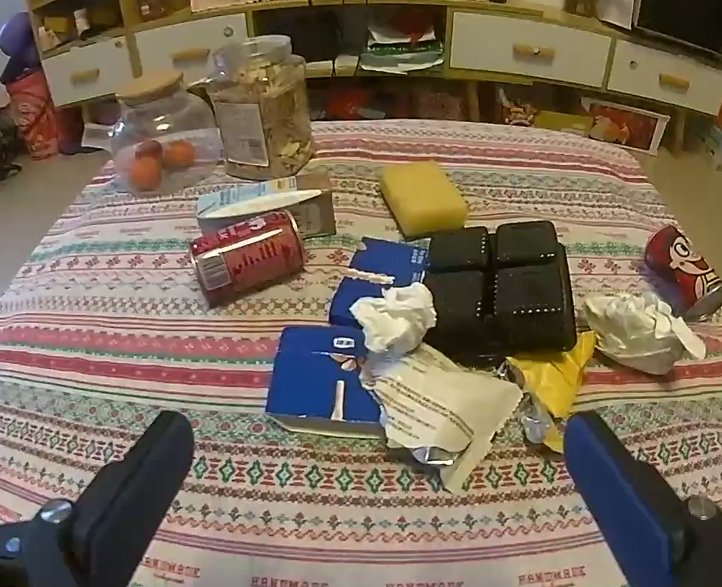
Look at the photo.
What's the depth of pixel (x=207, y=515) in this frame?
~8.7 in

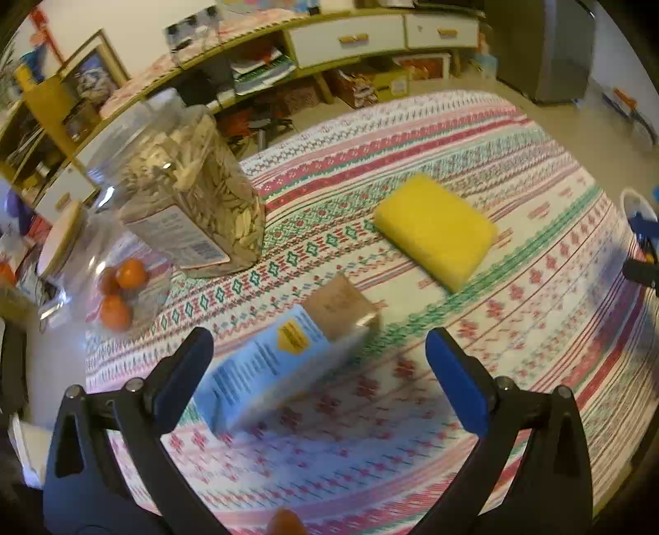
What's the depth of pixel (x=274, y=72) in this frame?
~26.9 in

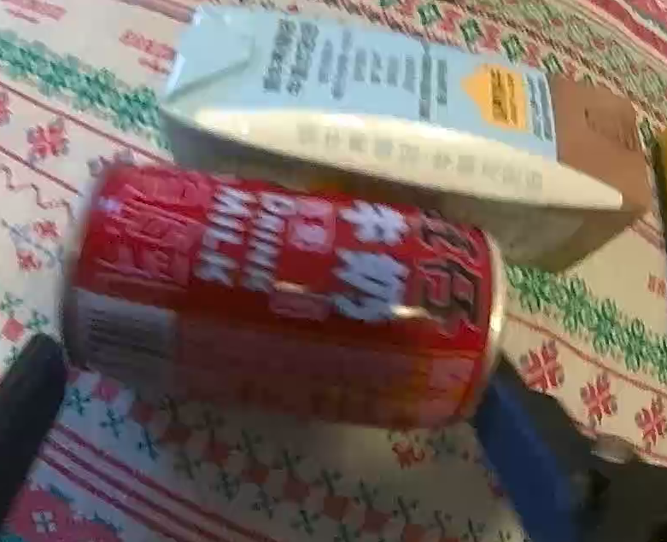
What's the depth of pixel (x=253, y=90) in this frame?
~4.2 in

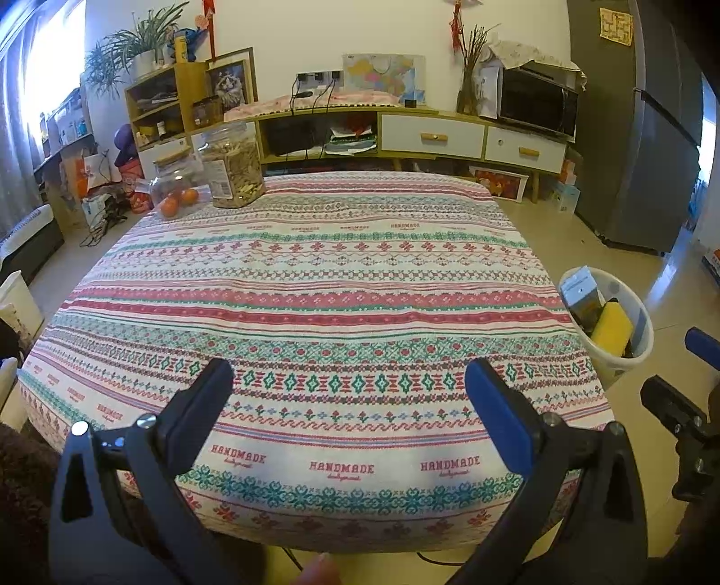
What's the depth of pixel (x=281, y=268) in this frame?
~12.4 in

